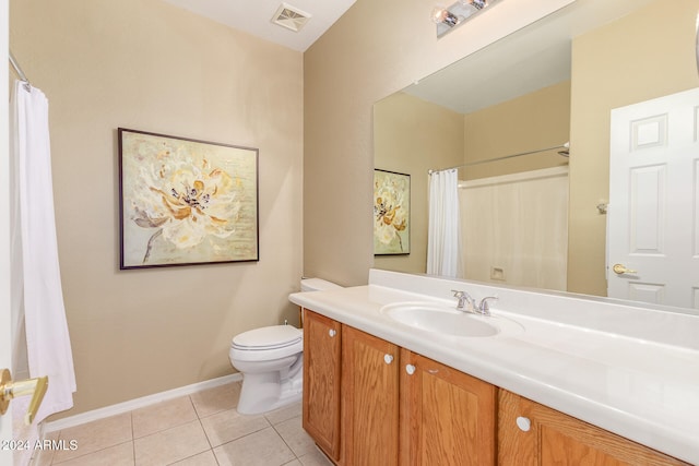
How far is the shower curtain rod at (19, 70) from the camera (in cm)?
130.4
